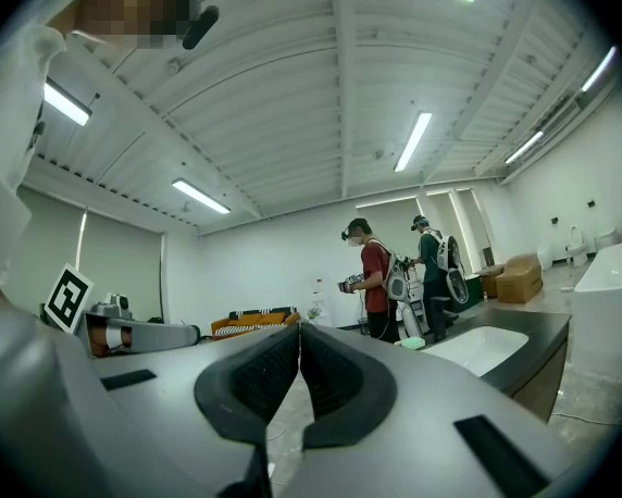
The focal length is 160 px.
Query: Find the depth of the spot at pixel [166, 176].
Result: 1.94 m
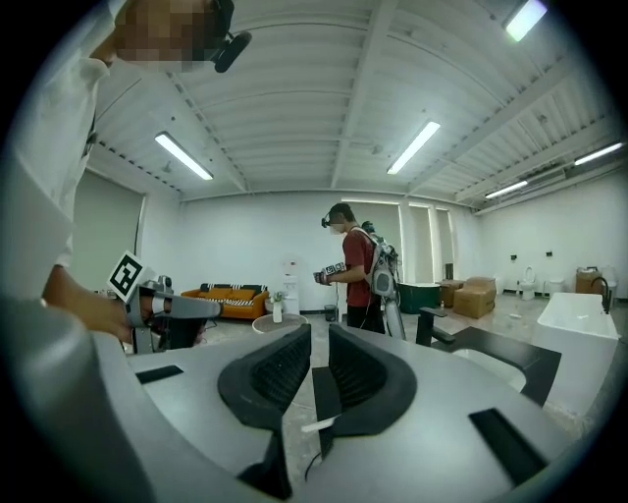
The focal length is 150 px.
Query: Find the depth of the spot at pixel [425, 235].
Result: 3.58 m
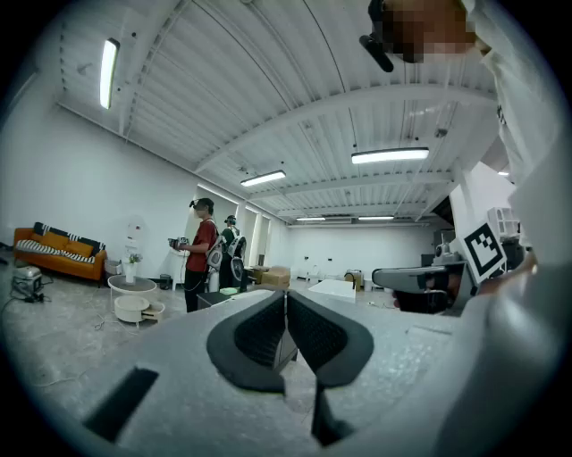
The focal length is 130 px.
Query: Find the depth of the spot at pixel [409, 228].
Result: 4.04 m
